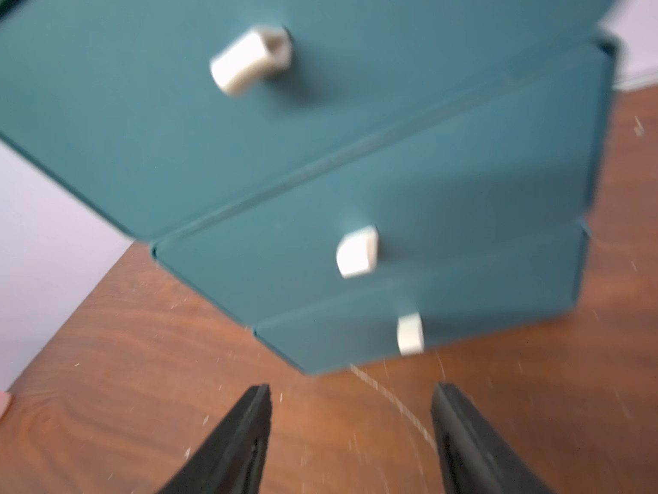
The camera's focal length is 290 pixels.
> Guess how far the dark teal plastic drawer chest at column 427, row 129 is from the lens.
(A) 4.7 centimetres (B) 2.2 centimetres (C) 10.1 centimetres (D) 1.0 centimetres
C
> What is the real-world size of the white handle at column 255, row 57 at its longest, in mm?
25 millimetres
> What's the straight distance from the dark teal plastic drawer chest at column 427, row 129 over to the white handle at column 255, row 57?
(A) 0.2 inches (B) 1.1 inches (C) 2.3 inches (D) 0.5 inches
C
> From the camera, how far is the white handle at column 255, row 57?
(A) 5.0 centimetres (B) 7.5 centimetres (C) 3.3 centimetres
B
